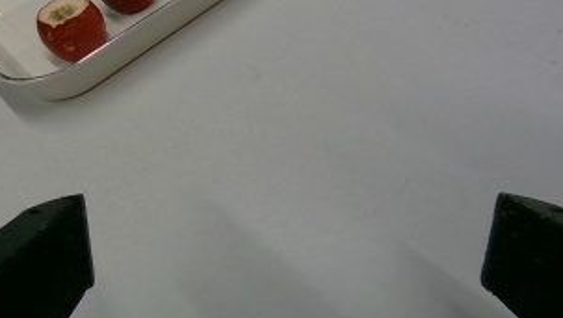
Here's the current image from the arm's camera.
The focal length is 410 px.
greater camera distance (the spot at pixel (554, 155), the spot at pixel (216, 12))	spot at pixel (216, 12)
sensor-to-spot at pixel (142, 278) distance (inches)	4.8
the spot at pixel (526, 233) distance from lens (inches)	3.1
the spot at pixel (123, 15) depth value (inches)	8.3
farther object (the spot at pixel (223, 250) | the spot at pixel (62, 125))	spot at pixel (62, 125)
